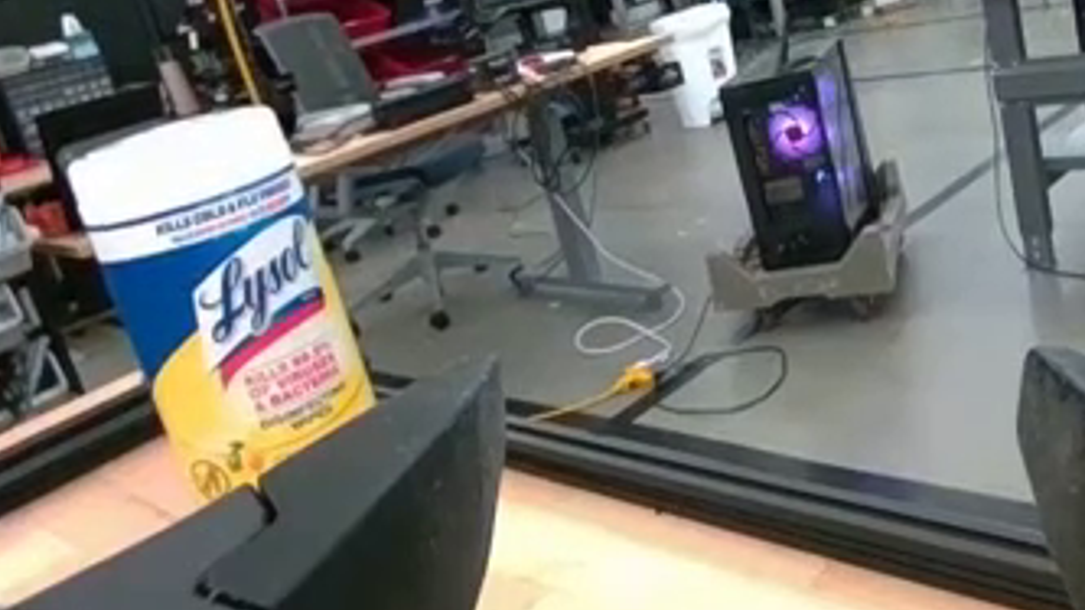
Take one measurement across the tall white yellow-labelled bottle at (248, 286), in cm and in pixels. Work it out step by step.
Actual size: about 9.9 cm
Opposite edges: (128, 333), (323, 258)
Size in pixels = sqrt((323 - 128)^2 + (333 - 258)^2) = 209 px
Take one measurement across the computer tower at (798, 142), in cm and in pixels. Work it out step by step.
Actual size: about 48.6 cm
Opposite edges: (781, 69), (827, 263)
Size in pixels = sqrt((827 - 781)^2 + (263 - 69)^2) = 199 px
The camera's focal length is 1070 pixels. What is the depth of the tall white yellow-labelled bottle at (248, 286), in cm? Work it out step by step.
Distance = focal length * actual size / size in pixels = 1070 * 9.9 / 209 = 50.7 cm
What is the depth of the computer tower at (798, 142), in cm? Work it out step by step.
Distance = focal length * actual size / size in pixels = 1070 * 48.6 / 199 = 261.3 cm
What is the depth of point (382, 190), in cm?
353.6
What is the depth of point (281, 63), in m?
3.382
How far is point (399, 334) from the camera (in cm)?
333.5
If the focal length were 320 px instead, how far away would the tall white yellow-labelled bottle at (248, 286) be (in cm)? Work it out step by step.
Distance = focal length * actual size / size in pixels = 320 * 9.9 / 209 = 15.2 cm
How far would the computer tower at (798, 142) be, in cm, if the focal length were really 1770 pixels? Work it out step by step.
Distance = focal length * actual size / size in pixels = 1770 * 48.6 / 199 = 432.3 cm
